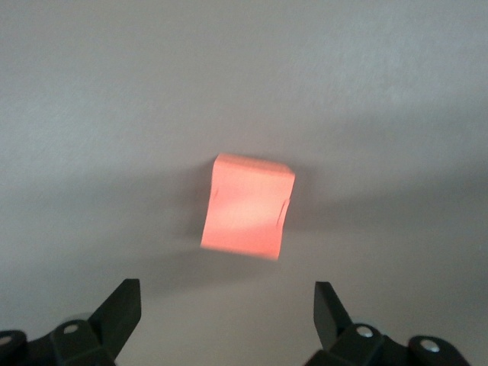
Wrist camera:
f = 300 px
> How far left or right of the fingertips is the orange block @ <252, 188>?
1.4 cm to the right.
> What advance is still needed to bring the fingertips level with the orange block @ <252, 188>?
4.3 cm.
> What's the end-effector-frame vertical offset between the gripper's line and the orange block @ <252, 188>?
5.7 cm up.
